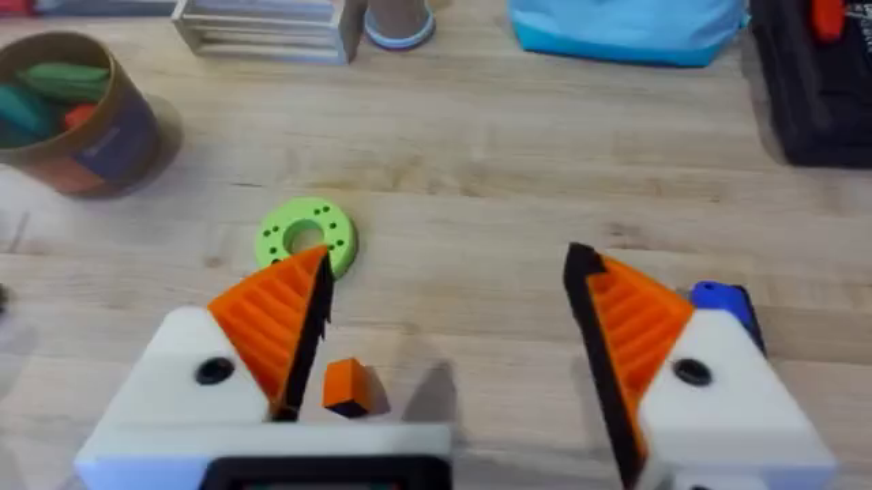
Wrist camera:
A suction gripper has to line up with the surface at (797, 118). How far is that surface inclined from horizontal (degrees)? Approximately 88 deg
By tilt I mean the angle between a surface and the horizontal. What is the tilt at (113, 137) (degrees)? Approximately 84 deg
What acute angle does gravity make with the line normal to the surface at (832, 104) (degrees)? Approximately 5 deg
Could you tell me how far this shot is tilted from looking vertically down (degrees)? Approximately 24 deg
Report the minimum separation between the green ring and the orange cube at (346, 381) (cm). Approximately 7.8 cm
